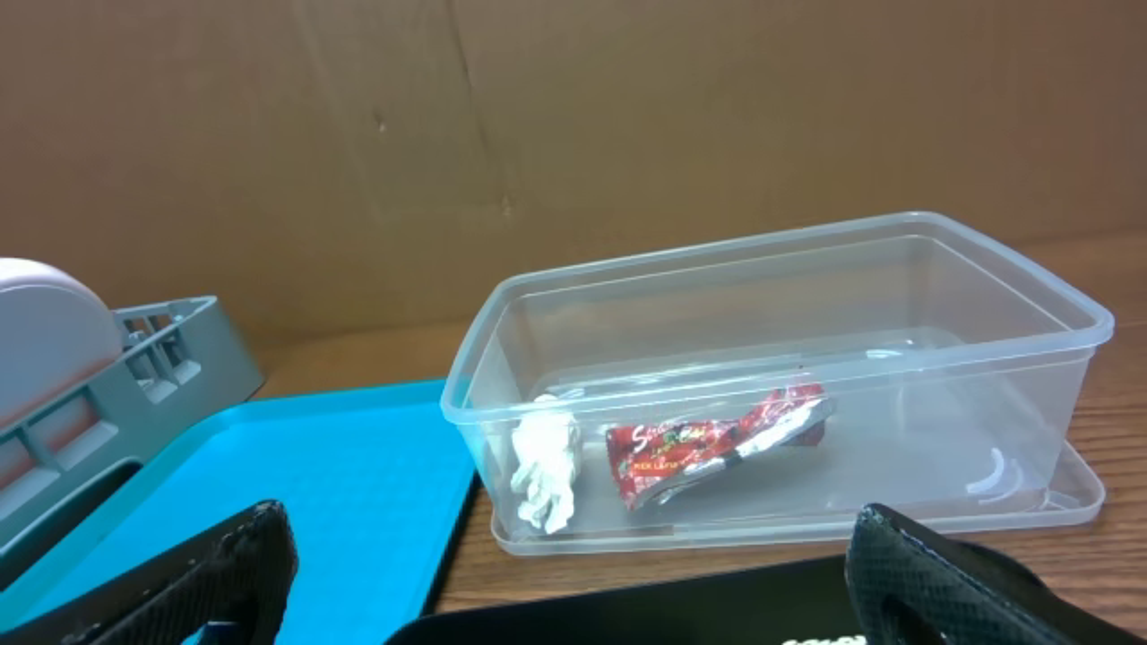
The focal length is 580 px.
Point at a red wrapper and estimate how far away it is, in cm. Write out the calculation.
Pixel: (667, 455)
Endpoints: (611, 471), (825, 418)
Apparent size = √((825 − 611)² + (471 − 418)²) = 220 px
Physical size ≈ 10.8 cm
Distance from the camera = focal length × physical size ÷ apparent size = 580 × 10.8 ÷ 220 = 28.5 cm
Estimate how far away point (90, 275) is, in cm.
71.3
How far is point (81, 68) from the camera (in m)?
0.590
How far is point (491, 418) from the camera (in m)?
0.283
